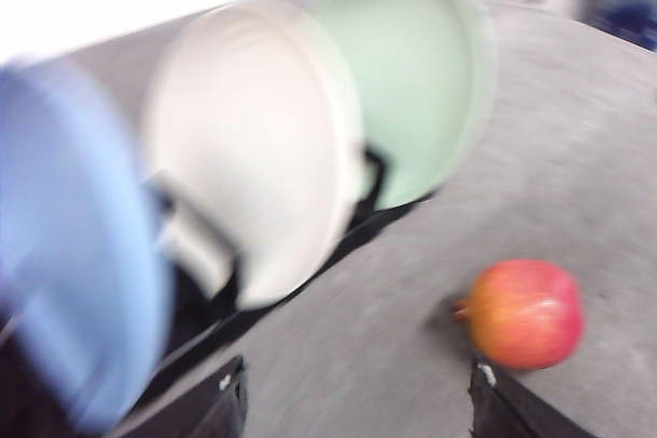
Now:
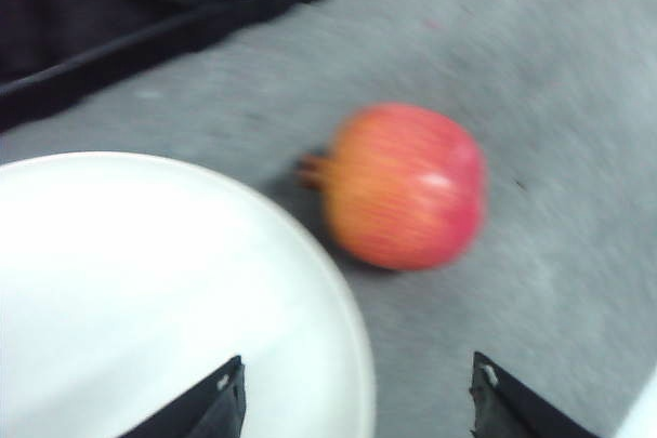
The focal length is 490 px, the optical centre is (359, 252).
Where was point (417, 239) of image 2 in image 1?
[544, 342]
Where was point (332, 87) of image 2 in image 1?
[452, 250]
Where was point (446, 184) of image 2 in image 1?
[557, 304]
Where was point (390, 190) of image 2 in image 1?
[521, 313]
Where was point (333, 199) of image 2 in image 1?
[483, 324]
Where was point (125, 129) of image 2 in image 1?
[334, 299]
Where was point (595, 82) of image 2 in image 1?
[641, 214]
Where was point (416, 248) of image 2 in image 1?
[544, 348]
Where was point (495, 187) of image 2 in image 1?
[584, 301]
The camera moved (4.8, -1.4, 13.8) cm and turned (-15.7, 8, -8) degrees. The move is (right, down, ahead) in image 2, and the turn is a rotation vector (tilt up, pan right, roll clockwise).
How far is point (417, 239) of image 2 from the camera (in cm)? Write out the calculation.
Same point in image 1: (544, 342)
Lens distortion: small
With the camera's turn undone = (544, 342) rotated by (15.7, -8, 8) degrees = (462, 225)
Disparity in x = 462 - 417 = 45 px
Pixels from centre = 462 - 359 = 103 px
Depth = (focal length * move right - pixels from centre * move ahead) / disparity = (490 * 4.8 - 103 * 13.8) / 45 = (2352 - 1421.4) / 45 = 930.6 / 45 = 20.7 cm
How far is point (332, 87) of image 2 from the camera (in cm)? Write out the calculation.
Same point in image 1: (452, 250)
Lens distortion: small
With the camera's turn undone = (452, 250) rotated by (15.7, -8, 8) degrees = (393, 122)
Disparity in x = 393 - 332 = 61 px
Pixels from centre = 393 - 359 = 34 px
Depth = (focal length * move right - pixels from centre * move ahead) / disparity = (490 * 4.8 - 34 * 13.8) / 61 = (2352 - 469.2) / 61 = 1882.8 / 61 = 30.9 cm
